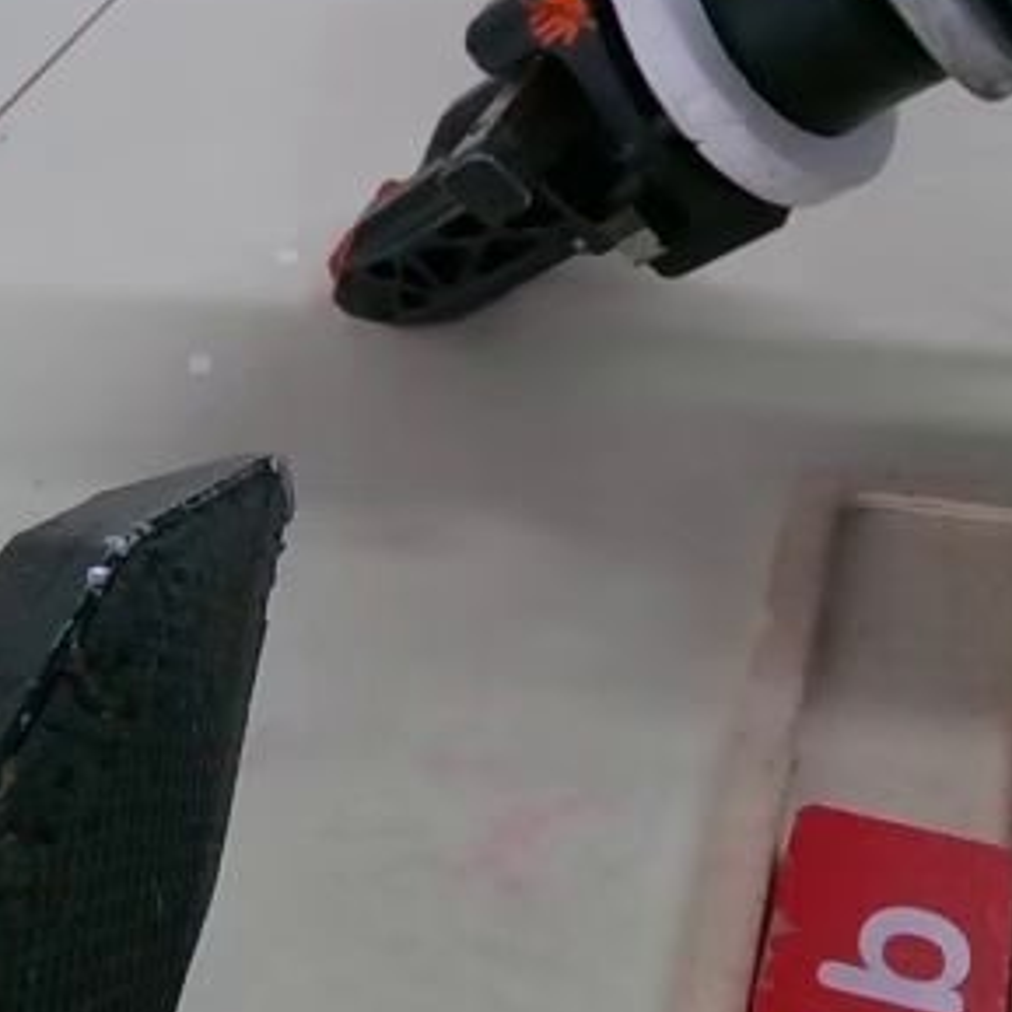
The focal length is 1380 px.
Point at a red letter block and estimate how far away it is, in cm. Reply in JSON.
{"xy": [887, 957], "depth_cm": 18.0}
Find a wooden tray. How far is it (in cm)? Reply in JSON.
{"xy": [950, 674], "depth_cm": 21.5}
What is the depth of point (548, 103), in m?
0.228
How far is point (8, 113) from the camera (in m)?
0.347
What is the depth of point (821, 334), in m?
0.272
